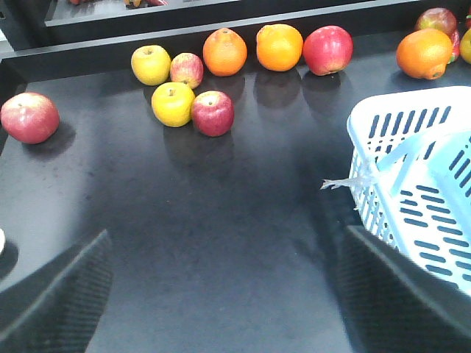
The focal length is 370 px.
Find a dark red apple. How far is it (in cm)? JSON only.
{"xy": [213, 107], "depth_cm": 61.0}
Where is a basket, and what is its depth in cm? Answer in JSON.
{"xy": [414, 202], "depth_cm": 53.3}
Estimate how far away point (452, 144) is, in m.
0.522
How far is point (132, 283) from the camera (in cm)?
49.1
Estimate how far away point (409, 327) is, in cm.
8.1
